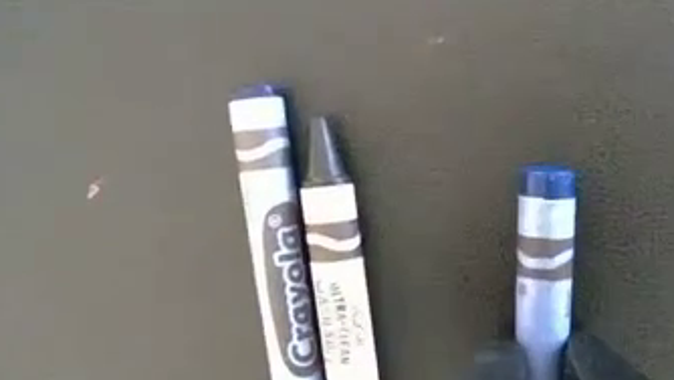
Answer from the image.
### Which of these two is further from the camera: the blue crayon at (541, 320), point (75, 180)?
The more distant is point (75, 180).

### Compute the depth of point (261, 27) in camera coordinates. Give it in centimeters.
I'd say 10.9 cm.

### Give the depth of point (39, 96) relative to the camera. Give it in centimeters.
I'd estimate 12.3 cm.

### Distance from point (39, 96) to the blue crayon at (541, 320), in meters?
0.092 m

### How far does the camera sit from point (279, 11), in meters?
It's roughly 0.108 m from the lens.

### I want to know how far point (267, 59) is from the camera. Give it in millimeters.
Estimated at 109 mm.

